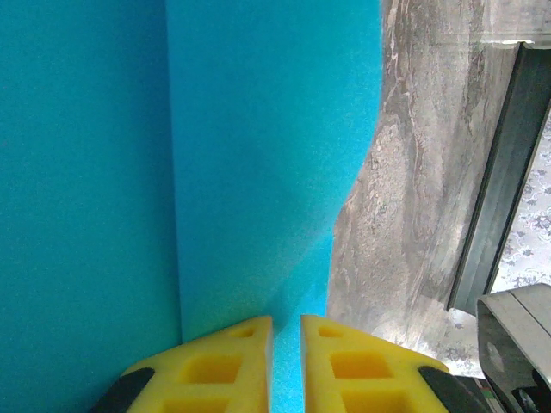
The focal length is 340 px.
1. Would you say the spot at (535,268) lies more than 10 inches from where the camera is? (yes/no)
yes
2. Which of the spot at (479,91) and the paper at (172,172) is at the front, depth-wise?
the paper at (172,172)
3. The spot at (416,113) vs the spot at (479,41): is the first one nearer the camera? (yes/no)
yes
